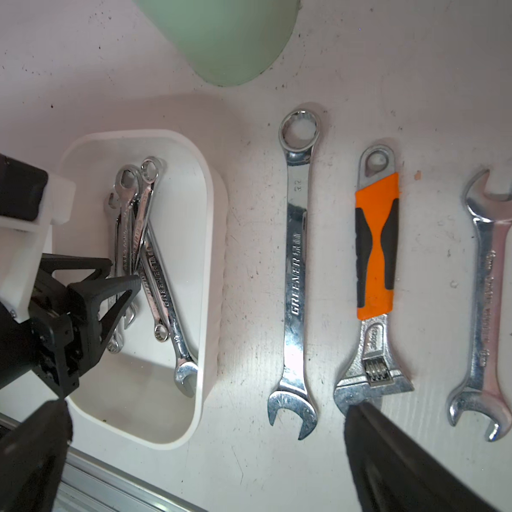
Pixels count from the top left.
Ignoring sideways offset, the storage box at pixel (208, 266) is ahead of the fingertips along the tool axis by 13 centimetres.
